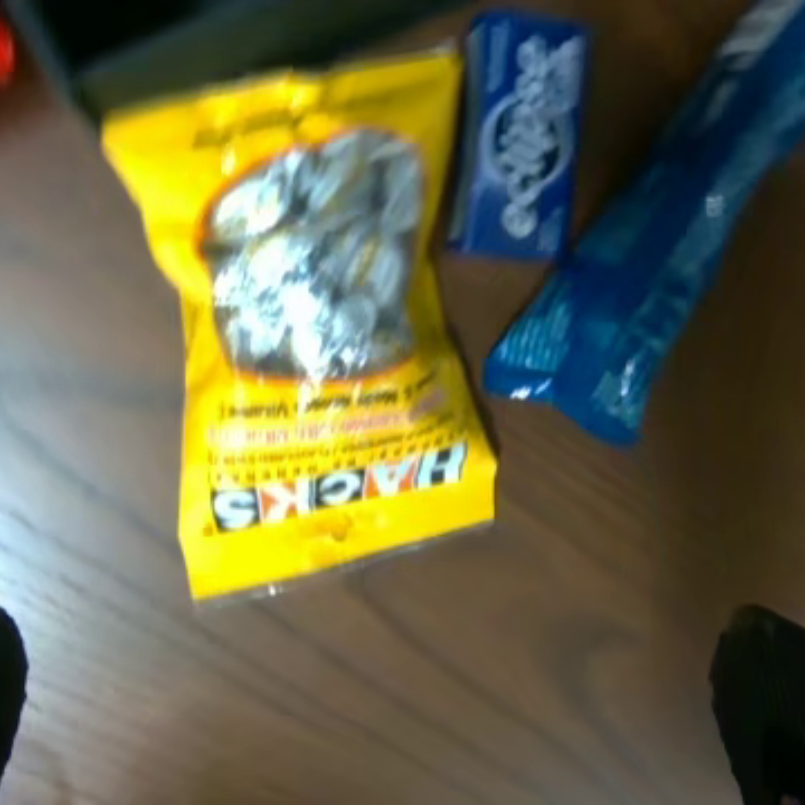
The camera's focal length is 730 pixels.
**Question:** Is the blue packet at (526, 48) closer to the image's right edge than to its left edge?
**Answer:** Yes.

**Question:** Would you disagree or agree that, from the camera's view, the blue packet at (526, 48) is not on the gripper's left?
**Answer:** Agree.

